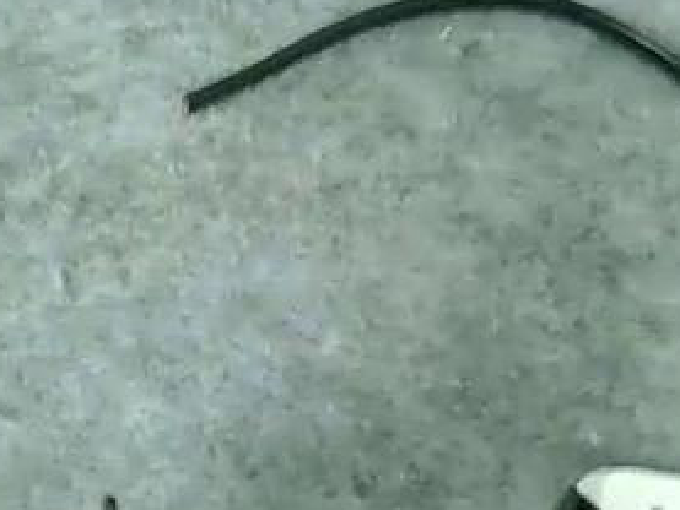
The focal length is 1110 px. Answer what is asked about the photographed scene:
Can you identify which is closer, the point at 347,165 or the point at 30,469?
the point at 30,469

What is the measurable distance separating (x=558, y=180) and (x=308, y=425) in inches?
2.46

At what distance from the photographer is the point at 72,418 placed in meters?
0.18

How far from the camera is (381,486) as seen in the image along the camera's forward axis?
18.2cm

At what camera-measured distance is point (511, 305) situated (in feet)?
0.64

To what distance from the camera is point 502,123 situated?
0.20 metres

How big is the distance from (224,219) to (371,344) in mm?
33

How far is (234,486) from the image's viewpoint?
179mm

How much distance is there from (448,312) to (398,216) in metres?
0.02

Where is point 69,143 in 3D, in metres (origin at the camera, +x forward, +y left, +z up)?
(0.192, 0.047, 0.020)

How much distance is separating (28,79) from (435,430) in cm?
9.4

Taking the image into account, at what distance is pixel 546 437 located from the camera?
18.9cm

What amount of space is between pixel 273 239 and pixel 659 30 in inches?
3.18

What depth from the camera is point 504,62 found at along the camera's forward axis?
20.6 centimetres

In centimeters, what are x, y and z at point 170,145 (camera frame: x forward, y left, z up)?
(19.4, 3.0, 1.9)

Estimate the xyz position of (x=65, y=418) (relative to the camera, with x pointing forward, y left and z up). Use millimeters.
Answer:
(177, 45, -27)

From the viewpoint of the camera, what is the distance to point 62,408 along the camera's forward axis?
17.8 centimetres

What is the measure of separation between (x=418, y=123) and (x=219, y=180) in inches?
1.45

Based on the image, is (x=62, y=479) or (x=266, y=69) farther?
(x=266, y=69)

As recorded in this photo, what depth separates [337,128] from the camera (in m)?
0.20

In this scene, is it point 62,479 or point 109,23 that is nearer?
point 62,479
